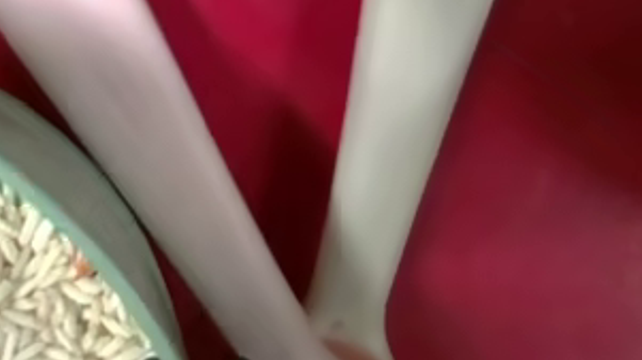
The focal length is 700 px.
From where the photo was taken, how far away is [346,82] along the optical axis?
106mm

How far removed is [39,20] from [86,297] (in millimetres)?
42

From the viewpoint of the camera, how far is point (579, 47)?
0.111m

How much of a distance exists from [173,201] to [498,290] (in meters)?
0.061

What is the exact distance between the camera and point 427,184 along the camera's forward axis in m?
0.116

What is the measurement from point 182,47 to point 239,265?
0.033 meters

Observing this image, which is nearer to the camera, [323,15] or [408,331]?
[323,15]

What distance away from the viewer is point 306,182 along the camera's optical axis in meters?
0.112

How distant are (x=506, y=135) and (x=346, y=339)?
0.041 meters

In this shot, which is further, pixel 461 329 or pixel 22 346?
pixel 461 329

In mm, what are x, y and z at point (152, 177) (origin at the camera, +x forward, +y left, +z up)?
(96, 24, 0)

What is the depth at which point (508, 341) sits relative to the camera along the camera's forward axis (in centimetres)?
13.2

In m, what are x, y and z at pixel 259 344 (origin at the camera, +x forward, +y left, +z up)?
(0.107, 0.010, -0.025)

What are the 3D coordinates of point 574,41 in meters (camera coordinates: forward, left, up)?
(0.110, -0.037, 0.021)

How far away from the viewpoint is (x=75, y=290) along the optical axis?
102mm

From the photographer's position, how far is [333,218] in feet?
0.354

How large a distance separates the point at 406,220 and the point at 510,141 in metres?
0.022

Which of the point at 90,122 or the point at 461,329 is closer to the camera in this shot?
the point at 90,122

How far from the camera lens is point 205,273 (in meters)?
0.103

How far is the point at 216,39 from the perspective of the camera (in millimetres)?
100
